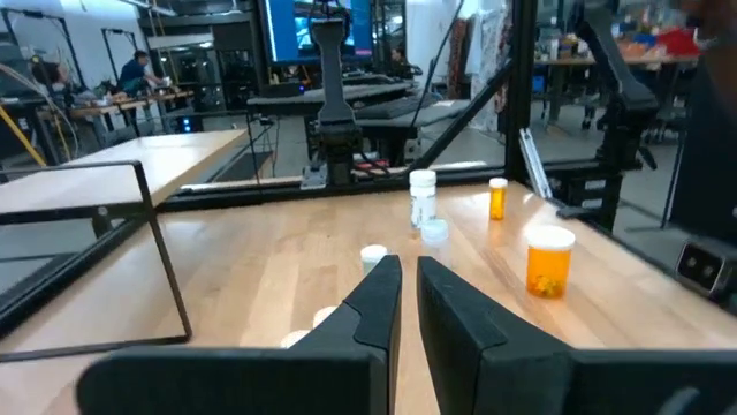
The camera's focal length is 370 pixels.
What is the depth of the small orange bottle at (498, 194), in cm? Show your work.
Physical span ≈ 6.7 cm
Edges: (498, 178), (498, 219)
Apparent span = 219 − 178 = 41 px
Distance from the camera = focal length × physical span / apparent span = 370 × 6.7 / 41 = 60.5 cm
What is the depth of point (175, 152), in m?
0.502
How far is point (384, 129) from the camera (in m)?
1.261
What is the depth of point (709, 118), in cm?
210.4
